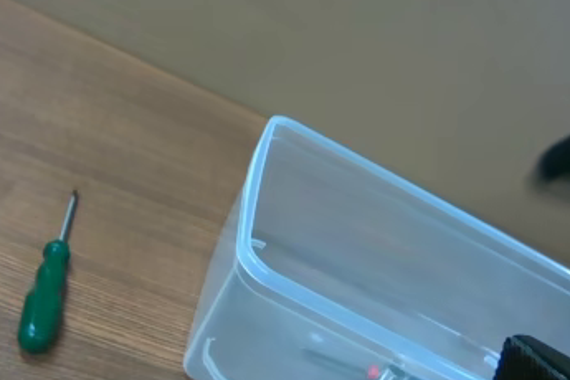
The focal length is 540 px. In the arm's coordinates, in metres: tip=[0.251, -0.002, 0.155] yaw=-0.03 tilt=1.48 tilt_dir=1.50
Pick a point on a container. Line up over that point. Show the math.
Container: at (369, 296)
Going straight down, the gripper lands: below the picture
Error right in the picture ≈ 0.196 m
Error up in the picture ≈ 0.257 m
Picture right, in the arm's axes = (cos(yaw), sin(yaw)) = (cos(-0.03), sin(-0.03)) = (1.000, -0.030)
Picture up, in the arm's axes = (-sin(yaw), cos(yaw)) = (0.030, 1.000)
Move = error right × picture right + error up × picture up = 0.196 × (1.000, -0.030) + 0.257 × (0.030, 1.000) = (0.204, 0.251) m
Target = tip + move = (0.251, -0.002) + (0.204, 0.251) = (0.455, 0.249) m
Distance to move = √(0.204² + 0.251²) = 0.323 m
Lined up before the move (within 0.02 m)? 0.323 ≥ 0.02, so no
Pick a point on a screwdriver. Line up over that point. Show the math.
Screwdriver: at (42, 309)
Going straight down, the gripper lands: below the picture
Error right in the picture ≈ -0.036 m
Error up in the picture ≈ 0.129 m
Picture right, in the arm's axes = (cos(yaw), sin(yaw)) = (cos(-0.03), sin(-0.03)) = (1.000, -0.030)
Picture up, in the arm's axes = (-sin(yaw), cos(yaw)) = (0.030, 1.000)
Move = error right × picture right + error up × picture up = -0.036 × (1.000, -0.030) + 0.129 × (0.030, 1.000) = (-0.032, 0.130) m
Target = tip + move = (0.251, -0.002) + (-0.032, 0.130) = (0.219, 0.128) m
Distance to move = √((-0.032)² + 0.130²) = 0.134 m
Lined up before the move (within 0.02 m)? 0.134 ≥ 0.02, so no
